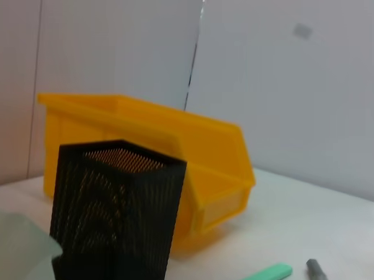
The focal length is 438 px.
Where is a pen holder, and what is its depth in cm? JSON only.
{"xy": [116, 220], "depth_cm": 30.1}
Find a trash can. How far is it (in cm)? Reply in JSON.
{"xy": [209, 159], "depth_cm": 52.0}
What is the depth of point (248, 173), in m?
0.50
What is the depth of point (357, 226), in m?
0.61
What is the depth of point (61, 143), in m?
0.47
